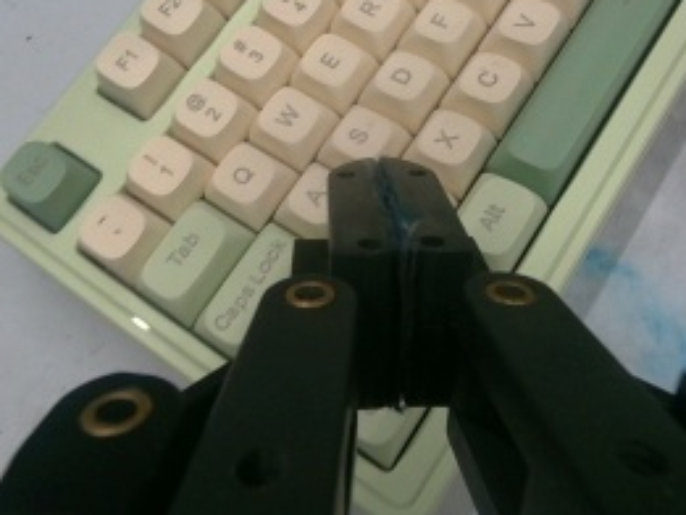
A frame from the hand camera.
Find the distance between the key at (311, 201) and the camera.
Answer:
5.3 inches.
Find the distance between pixel (190, 30) and the camera.
Answer:
6.0 inches.
Find the distance between pixel (597, 101) and the camera.
Answer:
5.2 inches.
Find the distance between pixel (356, 114) and the camera.
Answer:
5.5 inches.
Find the distance between pixel (448, 145) and the camera.
Answer:
5.3 inches.
Find the distance between pixel (327, 64) and the camera.
Answer:
5.7 inches.
what depth is pixel (303, 350) at
Answer:
2.7 inches.
